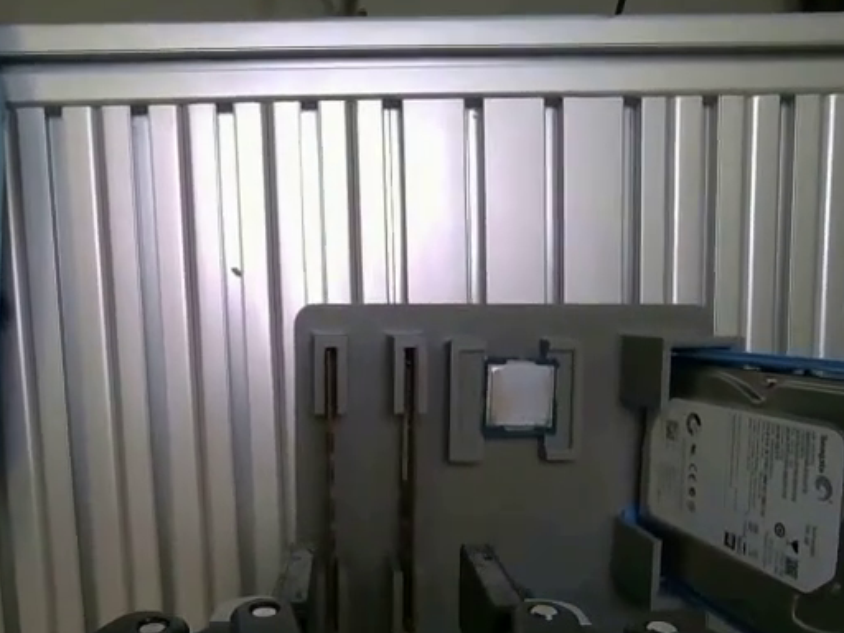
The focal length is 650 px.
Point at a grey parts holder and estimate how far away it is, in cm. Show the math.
Location: (541, 497)
Endpoints: (297, 487), (638, 487)
Size in the image = 638 - 297 = 341 px
Physical size: about 17.1 cm
Depth = focal length * physical size / size in the image = 650 * 17.1 / 341 = 32.6 cm
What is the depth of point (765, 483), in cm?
23.9
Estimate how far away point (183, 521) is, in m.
0.325
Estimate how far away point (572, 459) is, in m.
0.317
